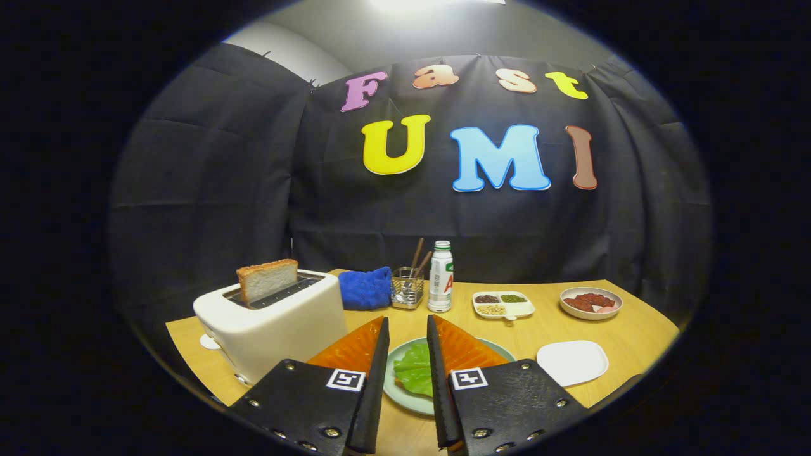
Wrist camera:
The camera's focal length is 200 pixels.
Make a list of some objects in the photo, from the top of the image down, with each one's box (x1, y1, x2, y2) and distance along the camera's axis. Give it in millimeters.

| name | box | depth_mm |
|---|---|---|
| blue letter M | [450, 125, 551, 192] | 608 |
| white bottle | [428, 241, 454, 312] | 471 |
| bread slice | [236, 259, 298, 304] | 183 |
| blue towel | [338, 267, 392, 310] | 498 |
| metal wire basket | [391, 267, 424, 309] | 508 |
| white divided tray | [472, 291, 535, 320] | 426 |
| green lettuce leaf | [393, 343, 433, 397] | 236 |

